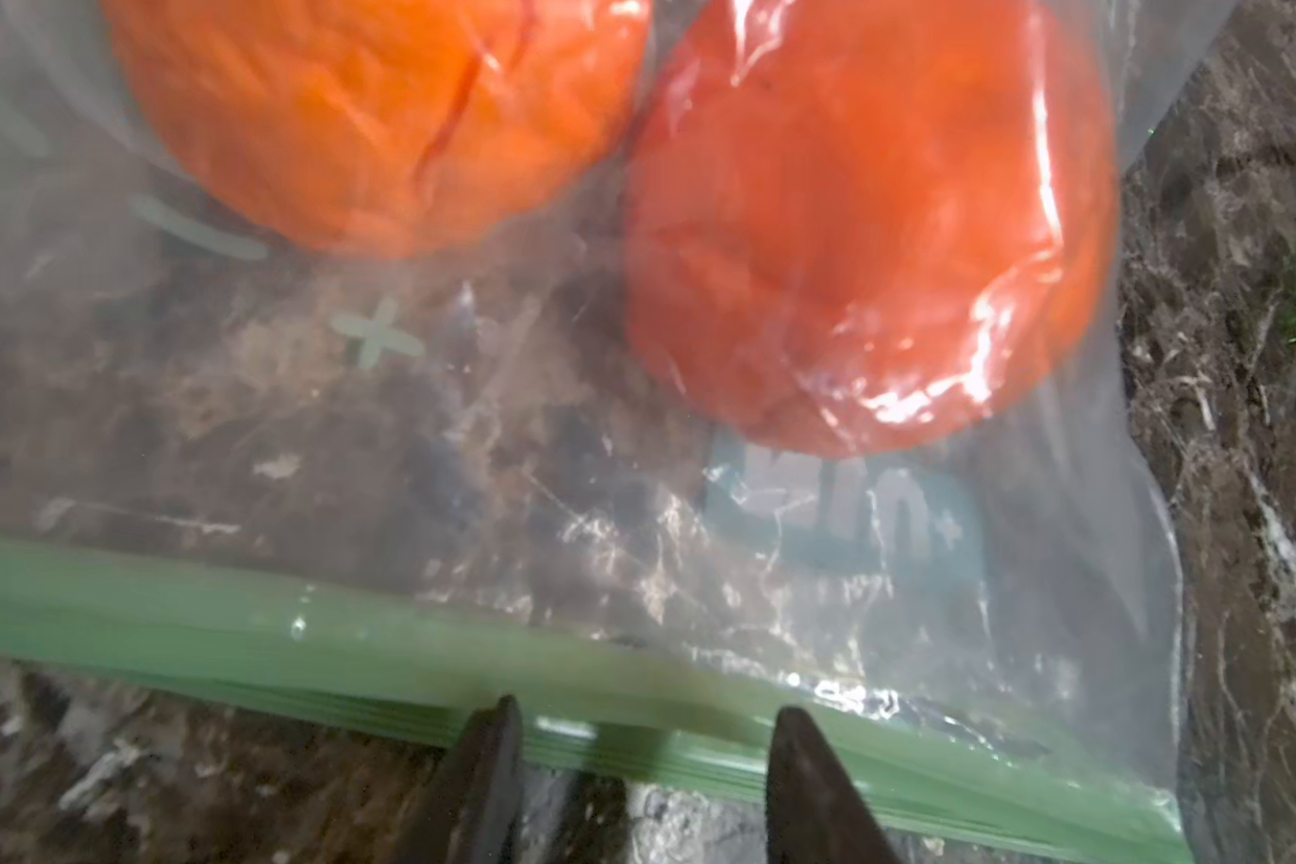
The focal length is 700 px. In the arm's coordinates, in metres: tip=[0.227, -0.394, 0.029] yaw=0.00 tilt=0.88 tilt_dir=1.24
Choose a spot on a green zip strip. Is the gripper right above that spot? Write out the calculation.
Green zip strip: at (297, 622)
Where the gripper would land: (603, 727)
Error right in the image ~ -0.046 m
Error up in the image ~ 0.015 m
Image right, in the arm's axes = (cos(yaw), sin(yaw)) = (cos(0.00), sin(0.00)) = (1.000, 0.000)
Image up, in the arm's axes = (-sin(yaw), cos(yaw)) = (0.000, 1.000)
Move = error right * image right + error up * image up = -0.046 * (1.000, 0.000) + 0.015 * (0.000, 1.000) = (-0.046, 0.015) m
Goal = tip + move = (0.227, -0.394) + (-0.046, 0.015) = (0.181, -0.379) m
Length of the move = sqrt((-0.046)**2 + 0.015**2) = 0.048 m
Lined up (within 0.02 m)? 0.048 >= 0.02, so no
